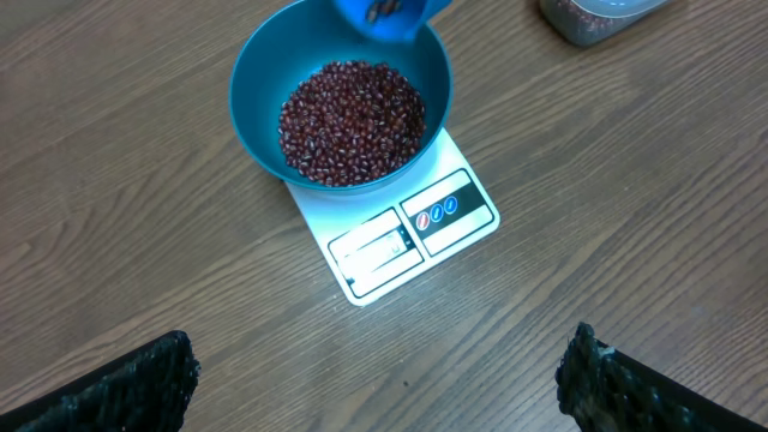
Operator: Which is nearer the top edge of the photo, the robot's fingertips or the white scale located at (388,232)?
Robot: The white scale located at (388,232)
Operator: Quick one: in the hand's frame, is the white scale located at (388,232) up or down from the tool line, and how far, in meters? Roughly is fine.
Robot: Down 0.09 m
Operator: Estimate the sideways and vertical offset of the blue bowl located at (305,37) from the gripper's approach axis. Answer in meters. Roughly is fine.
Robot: Left 0.07 m, up 0.06 m
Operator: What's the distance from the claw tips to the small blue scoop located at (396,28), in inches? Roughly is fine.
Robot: 10 in
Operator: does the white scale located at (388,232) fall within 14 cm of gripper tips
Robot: No
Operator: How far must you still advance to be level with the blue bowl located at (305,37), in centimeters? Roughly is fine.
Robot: 30 cm
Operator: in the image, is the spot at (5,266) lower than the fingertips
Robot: No
